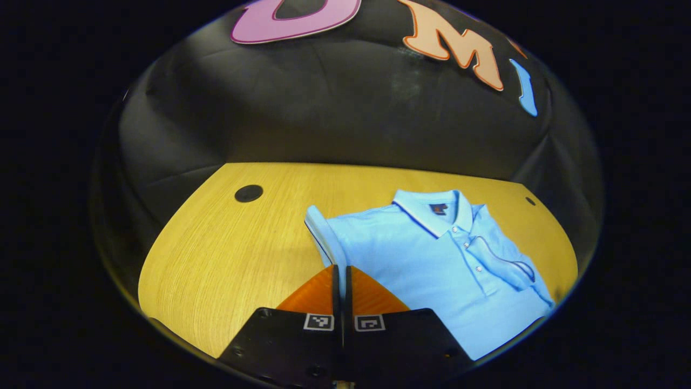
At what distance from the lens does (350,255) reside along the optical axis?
0.182 metres

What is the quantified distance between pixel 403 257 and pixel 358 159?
0.263 m

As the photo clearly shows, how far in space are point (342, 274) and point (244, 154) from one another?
36.6 cm

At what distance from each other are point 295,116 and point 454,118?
34.7 centimetres

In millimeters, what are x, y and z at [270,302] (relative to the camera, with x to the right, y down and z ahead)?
(-69, 108, 121)

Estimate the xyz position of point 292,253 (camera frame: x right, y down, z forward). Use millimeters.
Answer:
(-57, 67, 172)

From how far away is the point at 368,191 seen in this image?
0.292 metres

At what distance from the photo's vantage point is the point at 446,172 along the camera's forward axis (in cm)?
41.1

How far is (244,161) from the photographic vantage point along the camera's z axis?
35.3 cm

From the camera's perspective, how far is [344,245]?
0.630 feet

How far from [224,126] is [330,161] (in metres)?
0.269

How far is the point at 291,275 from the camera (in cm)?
15.0

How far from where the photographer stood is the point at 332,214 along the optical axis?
0.763 feet

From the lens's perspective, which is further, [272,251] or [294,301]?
[272,251]

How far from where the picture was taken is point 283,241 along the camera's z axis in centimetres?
18.4

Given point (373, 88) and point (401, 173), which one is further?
point (401, 173)

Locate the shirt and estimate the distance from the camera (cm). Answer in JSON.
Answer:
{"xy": [432, 259], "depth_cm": 18.1}

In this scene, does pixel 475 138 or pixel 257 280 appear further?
pixel 475 138

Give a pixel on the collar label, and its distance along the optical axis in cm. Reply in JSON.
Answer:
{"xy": [439, 208], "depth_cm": 27.3}
